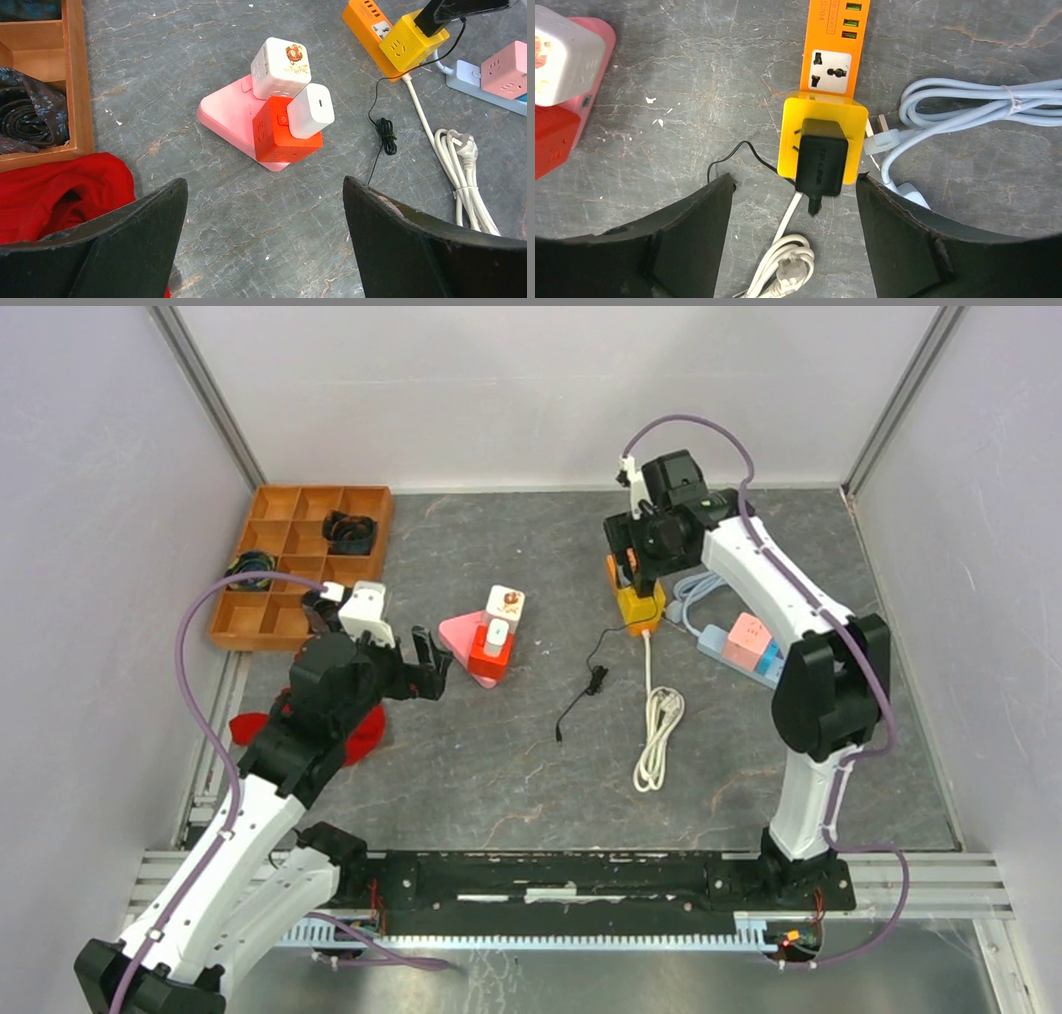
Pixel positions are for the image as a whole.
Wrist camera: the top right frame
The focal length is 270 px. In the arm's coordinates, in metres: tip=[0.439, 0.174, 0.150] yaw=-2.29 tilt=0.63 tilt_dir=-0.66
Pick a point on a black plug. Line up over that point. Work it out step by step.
Black plug: pixel (821, 164)
Going straight down, the gripper lands at: (794, 180)
Offset right in the picture ~ 0.015 m
Offset up in the picture ~ 0.009 m
Picture right, in the arm's axes = (cos(yaw), sin(yaw)) = (cos(-2.29), sin(-2.29)) = (-0.659, -0.752)
Picture up, in the arm's axes = (-sin(yaw), cos(yaw)) = (0.752, -0.659)
Move = offset right * picture right + offset up * picture up = 0.015 * (-0.659, -0.752) + 0.009 * (0.752, -0.659) = (-0.003, -0.017) m
New position = tip + move = (0.439, 0.174) + (-0.003, -0.017) = (0.436, 0.157) m
Distance to move = sqrt((-0.003)**2 + (-0.017)**2) = 0.017 m
Already lined up (within 0.02 m)? 0.017 < 0.02, so yes
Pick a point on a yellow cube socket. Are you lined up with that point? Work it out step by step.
Yellow cube socket: pixel (855, 136)
Going straight down, the gripper lands at: (794, 180)
Offset right in the picture ~ 0.041 m
Offset up in the picture ~ 0.014 m
Picture right, in the arm's axes = (cos(yaw), sin(yaw)) = (cos(-2.29), sin(-2.29)) = (-0.659, -0.752)
Picture up, in the arm's axes = (-sin(yaw), cos(yaw)) = (0.752, -0.659)
Move = offset right * picture right + offset up * picture up = 0.041 * (-0.659, -0.752) + 0.014 * (0.752, -0.659) = (-0.016, -0.040) m
New position = tip + move = (0.439, 0.174) + (-0.016, -0.040) = (0.423, 0.134) m
Distance to move = sqrt((-0.016)**2 + (-0.040)**2) = 0.043 m
Lined up (within 0.02 m)? 0.043 >= 0.02, so no
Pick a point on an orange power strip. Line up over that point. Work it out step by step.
Orange power strip: pixel (833, 34)
Going straight down, the gripper lands at: (794, 180)
Offset right in the picture ~ 0.028 m
Offset up in the picture ~ 0.090 m
Picture right, in the arm's axes = (cos(yaw), sin(yaw)) = (cos(-2.29), sin(-2.29)) = (-0.659, -0.752)
Picture up, in the arm's axes = (-sin(yaw), cos(yaw)) = (0.752, -0.659)
Move = offset right * picture right + offset up * picture up = 0.028 * (-0.659, -0.752) + 0.090 * (0.752, -0.659) = (0.049, -0.080) m
New position = tip + move = (0.439, 0.174) + (0.049, -0.080) = (0.488, 0.094) m
Distance to move = sqrt(0.049**2 + (-0.080)**2) = 0.094 m
Already lined up (within 0.02 m)? 0.094 >= 0.02, so no
